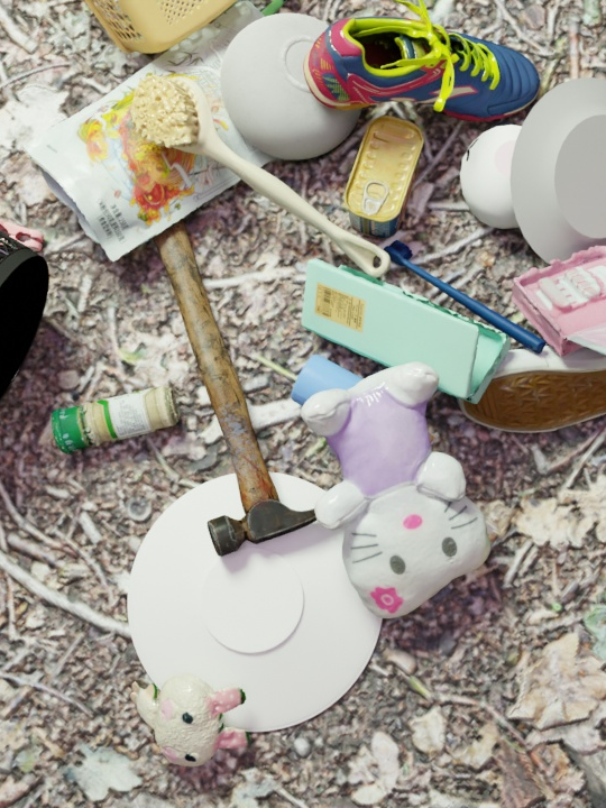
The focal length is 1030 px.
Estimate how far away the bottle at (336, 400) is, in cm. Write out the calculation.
Endpoints: (299, 378), (437, 386)
True size ≈ 12.4 cm
Apparent size = √((437 − 299)² + (386 − 378)²) = 138 px
Depth = focal length × true size / apparent size = 1030 × 12.4 / 138 = 92.6 cm
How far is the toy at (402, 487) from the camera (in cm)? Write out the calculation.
Endpoints: (317, 356), (402, 616)
True size ≈ 23.2 cm
Apparent size = √((402 − 317)² + (616 − 356)²) = 274 px
Depth = focal length × true size / apparent size = 1030 × 23.2 / 274 = 87.2 cm
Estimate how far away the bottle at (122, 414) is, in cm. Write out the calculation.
Endpoints: (52, 433), (175, 404)
True size ≈ 11.4 cm
Apparent size = √((175 − 52)² + (433 − 404)²) = 126 px
Depth = focal length × true size / apparent size = 1030 × 11.4 / 126 = 93.2 cm
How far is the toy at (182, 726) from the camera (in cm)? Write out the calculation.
Endpoints: (132, 697), (245, 697)
True size ≈ 9.7 cm
Apparent size = 245 − 132 = 113 px
Depth = focal length × true size / apparent size = 1030 × 9.7 / 113 = 88.4 cm
